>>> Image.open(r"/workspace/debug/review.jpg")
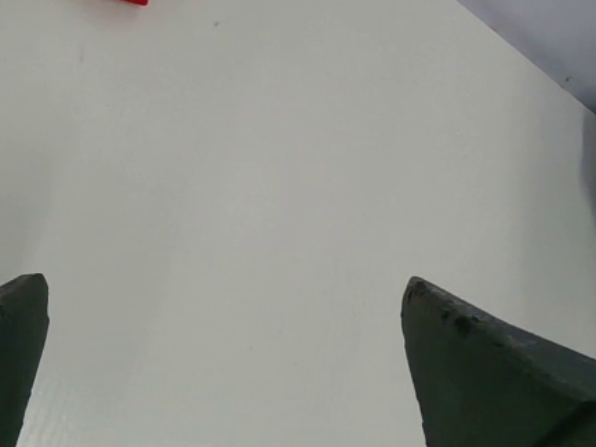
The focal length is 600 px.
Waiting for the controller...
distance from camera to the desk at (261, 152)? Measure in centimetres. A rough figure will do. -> 43 cm.
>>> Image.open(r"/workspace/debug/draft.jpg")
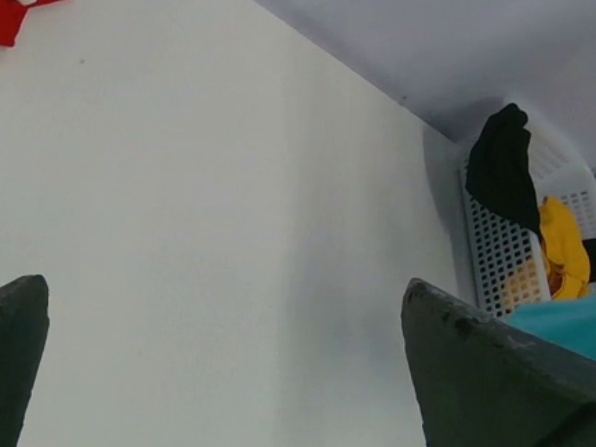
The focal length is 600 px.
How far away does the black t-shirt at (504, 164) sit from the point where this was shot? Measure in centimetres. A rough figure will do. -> 76 cm.
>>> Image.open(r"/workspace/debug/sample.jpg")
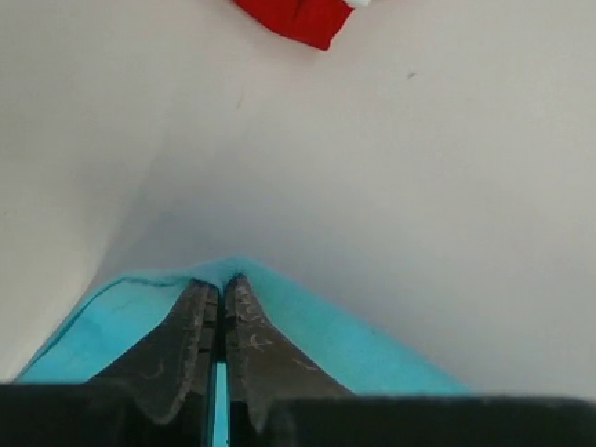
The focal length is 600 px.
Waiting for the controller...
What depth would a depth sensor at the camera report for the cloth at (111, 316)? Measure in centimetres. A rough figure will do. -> 30 cm.
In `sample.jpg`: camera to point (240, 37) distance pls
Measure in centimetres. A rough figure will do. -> 34 cm.
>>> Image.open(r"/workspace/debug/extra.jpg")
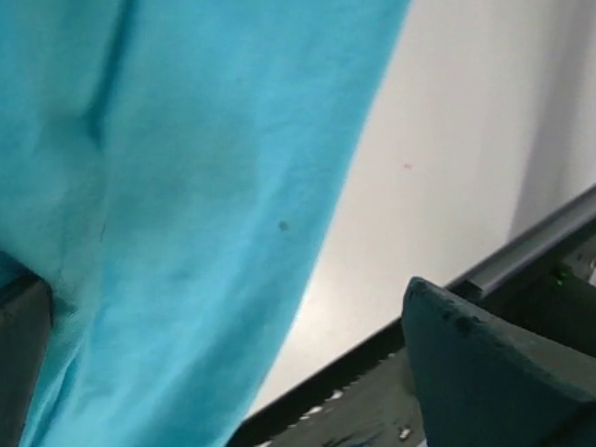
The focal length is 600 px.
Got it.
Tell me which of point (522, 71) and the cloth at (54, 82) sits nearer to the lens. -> The cloth at (54, 82).
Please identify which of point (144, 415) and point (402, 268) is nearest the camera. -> Point (144, 415).
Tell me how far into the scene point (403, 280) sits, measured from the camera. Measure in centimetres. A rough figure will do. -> 30 cm.
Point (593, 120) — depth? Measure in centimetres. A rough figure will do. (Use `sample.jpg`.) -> 43 cm.
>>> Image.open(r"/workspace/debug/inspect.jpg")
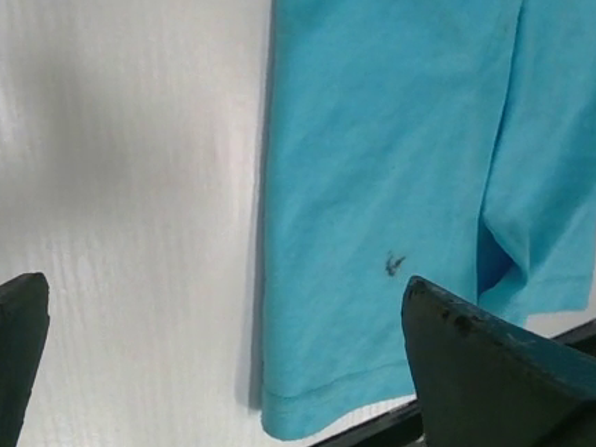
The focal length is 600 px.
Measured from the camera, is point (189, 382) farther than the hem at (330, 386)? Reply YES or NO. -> NO.
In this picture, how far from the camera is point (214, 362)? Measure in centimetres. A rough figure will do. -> 23 cm.
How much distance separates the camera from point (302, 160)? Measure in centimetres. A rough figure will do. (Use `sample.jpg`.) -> 35 cm.
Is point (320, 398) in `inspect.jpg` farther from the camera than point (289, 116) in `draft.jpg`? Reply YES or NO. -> NO.
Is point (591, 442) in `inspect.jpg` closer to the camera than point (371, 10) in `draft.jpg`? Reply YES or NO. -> YES.
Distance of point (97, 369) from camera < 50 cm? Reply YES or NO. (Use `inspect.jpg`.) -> YES.
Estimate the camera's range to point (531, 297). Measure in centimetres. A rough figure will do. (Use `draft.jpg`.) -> 71 cm.
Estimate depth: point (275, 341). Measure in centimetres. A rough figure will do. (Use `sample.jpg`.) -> 10 cm.
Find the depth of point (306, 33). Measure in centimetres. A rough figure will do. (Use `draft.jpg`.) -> 73 cm.
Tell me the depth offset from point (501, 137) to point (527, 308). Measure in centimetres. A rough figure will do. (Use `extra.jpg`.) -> 12 cm.
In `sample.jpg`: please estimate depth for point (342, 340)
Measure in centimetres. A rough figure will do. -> 35 cm.
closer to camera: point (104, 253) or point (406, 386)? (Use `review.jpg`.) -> Point (104, 253).
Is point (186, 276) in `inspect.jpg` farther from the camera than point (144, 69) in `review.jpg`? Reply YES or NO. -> NO.
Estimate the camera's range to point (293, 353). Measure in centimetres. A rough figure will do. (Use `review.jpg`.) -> 41 cm.
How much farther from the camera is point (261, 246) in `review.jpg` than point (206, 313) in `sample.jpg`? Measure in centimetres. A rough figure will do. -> 30 cm.
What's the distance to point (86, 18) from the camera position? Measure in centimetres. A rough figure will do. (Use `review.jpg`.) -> 37 cm.
